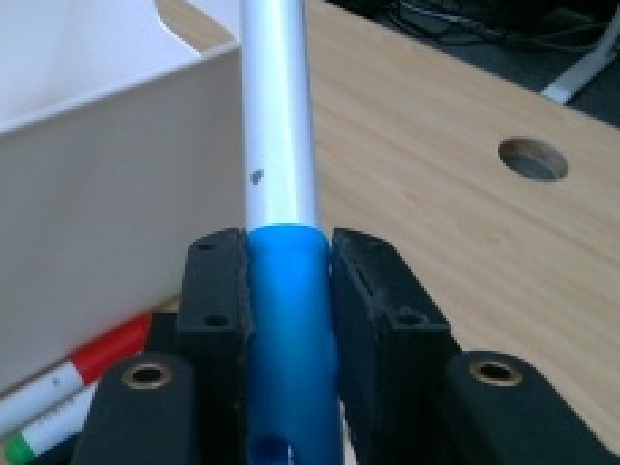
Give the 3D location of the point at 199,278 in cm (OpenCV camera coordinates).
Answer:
(-1.6, 0.7, 8.4)

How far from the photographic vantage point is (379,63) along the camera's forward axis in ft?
1.66

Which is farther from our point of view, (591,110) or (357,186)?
(591,110)

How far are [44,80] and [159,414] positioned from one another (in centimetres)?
34.8

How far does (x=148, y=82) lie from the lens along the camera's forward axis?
190 mm

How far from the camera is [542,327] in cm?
33.7

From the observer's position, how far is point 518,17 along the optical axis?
2.02 metres

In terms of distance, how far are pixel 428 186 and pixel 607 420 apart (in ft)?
0.56

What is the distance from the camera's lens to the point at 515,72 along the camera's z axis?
1.84m

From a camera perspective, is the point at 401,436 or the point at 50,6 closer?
the point at 401,436

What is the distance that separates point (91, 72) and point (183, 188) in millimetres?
170

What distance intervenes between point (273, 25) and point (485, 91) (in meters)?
0.40

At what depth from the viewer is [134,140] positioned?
0.20 meters

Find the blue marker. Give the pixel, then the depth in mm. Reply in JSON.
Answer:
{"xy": [278, 74], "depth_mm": 128}

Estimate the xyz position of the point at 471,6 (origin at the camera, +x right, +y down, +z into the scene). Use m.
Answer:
(0.541, -0.767, 2.086)

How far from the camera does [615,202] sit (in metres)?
0.42

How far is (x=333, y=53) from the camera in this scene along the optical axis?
509mm

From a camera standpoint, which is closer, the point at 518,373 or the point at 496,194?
the point at 518,373
